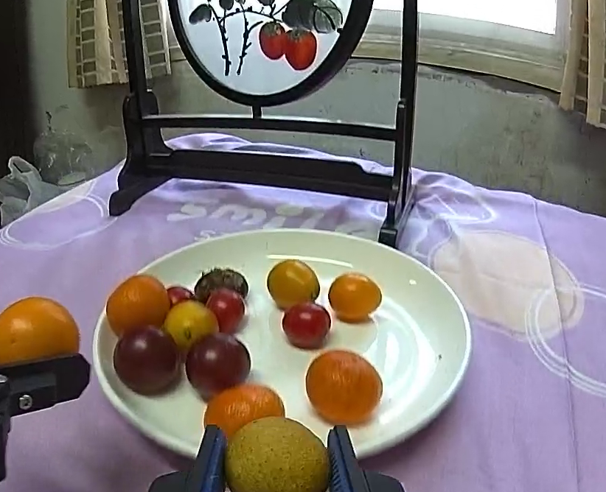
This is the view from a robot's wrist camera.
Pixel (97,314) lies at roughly 0.347 m from the camera.
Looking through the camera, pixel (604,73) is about 0.656 m away.
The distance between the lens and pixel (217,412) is 0.215 m.
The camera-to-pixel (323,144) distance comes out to 1.176 m.
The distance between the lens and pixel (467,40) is 0.936 m.
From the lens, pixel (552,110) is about 0.910 m away.
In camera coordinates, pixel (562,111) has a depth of 0.899 m.
